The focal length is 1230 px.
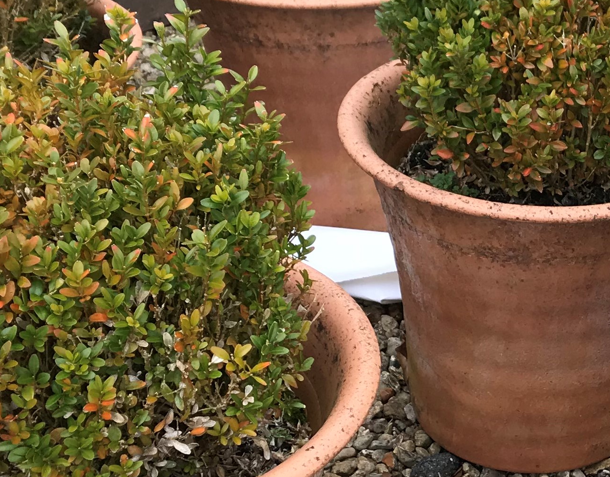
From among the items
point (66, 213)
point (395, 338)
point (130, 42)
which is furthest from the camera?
point (395, 338)

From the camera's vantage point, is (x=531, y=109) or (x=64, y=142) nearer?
(x=64, y=142)

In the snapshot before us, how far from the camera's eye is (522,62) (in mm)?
2648

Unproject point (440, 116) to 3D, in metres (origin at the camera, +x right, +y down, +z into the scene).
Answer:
(0.30, -0.27, 2.73)

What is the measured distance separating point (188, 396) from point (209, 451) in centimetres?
20

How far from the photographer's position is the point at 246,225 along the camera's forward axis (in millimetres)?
1962

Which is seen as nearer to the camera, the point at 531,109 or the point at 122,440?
the point at 122,440

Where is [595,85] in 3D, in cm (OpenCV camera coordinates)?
(63, -33, 264)

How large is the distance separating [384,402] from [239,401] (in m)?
1.26

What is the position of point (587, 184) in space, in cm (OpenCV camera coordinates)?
(68, -13, 290)

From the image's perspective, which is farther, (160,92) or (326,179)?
(326,179)

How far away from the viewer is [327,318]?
228 cm

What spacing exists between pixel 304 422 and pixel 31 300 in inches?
25.9

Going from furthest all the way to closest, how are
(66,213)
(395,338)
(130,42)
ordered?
(395,338)
(130,42)
(66,213)

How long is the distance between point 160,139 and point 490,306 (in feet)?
3.24

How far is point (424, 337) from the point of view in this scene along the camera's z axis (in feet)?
9.71

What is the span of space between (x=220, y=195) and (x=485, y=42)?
97cm

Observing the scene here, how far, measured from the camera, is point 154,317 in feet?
6.55

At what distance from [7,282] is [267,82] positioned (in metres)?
1.96

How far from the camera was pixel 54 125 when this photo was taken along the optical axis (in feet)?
7.49

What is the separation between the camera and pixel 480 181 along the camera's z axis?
9.53 ft

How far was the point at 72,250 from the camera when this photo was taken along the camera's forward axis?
1868 millimetres

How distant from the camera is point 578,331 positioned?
273 centimetres
